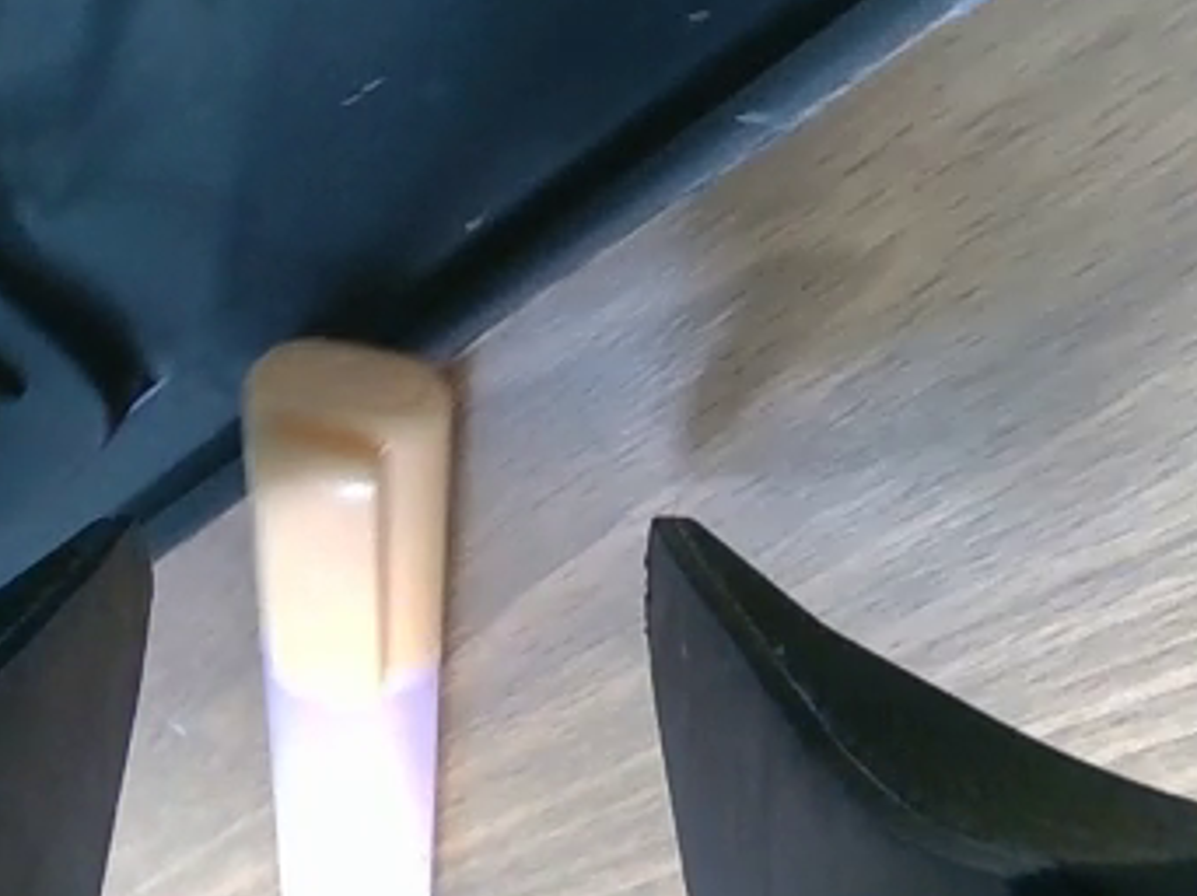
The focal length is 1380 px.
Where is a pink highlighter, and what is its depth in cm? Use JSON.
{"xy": [348, 428], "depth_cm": 15.2}
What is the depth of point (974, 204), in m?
0.132
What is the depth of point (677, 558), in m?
0.129
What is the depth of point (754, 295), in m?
0.144
